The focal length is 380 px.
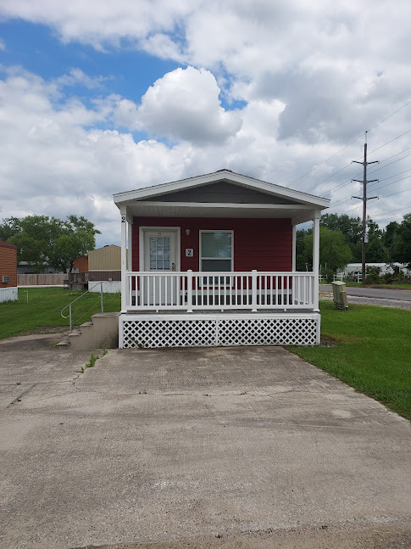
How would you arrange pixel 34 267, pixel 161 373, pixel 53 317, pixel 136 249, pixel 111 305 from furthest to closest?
1. pixel 34 267
2. pixel 111 305
3. pixel 53 317
4. pixel 136 249
5. pixel 161 373

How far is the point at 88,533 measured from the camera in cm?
247

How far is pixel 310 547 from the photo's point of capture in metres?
2.35

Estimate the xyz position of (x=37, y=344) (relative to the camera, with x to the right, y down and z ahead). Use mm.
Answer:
(-4038, 1693, 9250)

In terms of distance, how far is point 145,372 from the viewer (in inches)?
259

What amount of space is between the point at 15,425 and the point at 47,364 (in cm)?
310

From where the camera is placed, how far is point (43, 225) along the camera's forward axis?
56375mm

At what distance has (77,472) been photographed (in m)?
3.23

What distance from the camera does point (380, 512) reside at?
268 cm

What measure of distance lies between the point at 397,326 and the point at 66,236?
4861 cm

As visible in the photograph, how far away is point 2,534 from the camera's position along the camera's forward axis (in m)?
2.46

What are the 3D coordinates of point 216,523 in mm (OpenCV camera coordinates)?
(74, 1660, 2570)

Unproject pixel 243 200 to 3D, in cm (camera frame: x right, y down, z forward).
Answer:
(91, -176, 920)

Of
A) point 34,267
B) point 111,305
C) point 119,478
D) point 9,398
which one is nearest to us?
point 119,478

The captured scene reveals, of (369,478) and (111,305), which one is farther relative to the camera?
(111,305)

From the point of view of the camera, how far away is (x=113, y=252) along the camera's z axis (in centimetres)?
3075

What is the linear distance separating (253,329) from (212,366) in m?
2.17

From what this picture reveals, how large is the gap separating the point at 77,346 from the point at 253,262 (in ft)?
17.1

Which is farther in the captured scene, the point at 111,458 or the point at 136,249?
the point at 136,249

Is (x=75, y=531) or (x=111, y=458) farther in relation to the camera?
(x=111, y=458)

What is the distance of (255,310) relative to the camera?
8.95 meters

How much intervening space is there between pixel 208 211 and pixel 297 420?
21.0ft

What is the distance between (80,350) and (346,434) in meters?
6.31
